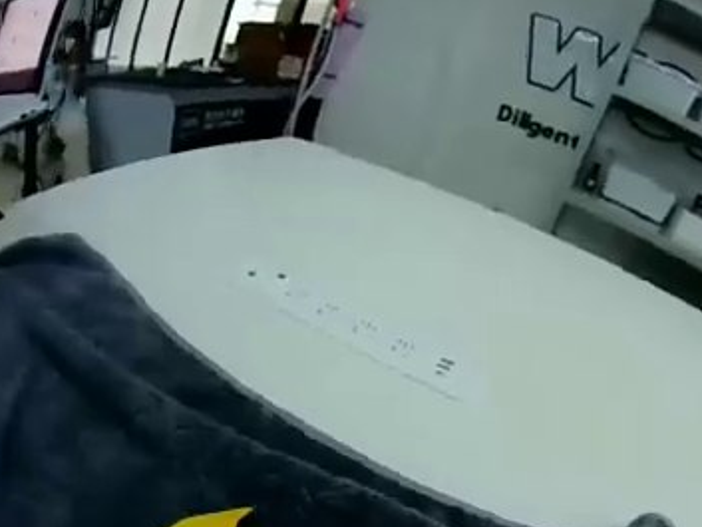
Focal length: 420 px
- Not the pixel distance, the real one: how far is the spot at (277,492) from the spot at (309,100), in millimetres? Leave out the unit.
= 2708
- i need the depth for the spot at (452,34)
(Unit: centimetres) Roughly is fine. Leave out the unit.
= 223
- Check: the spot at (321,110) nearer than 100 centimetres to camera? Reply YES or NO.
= NO
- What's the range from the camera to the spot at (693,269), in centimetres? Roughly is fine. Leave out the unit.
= 181
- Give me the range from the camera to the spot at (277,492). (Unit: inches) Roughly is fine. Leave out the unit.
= 8
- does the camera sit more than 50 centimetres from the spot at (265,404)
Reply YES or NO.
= NO
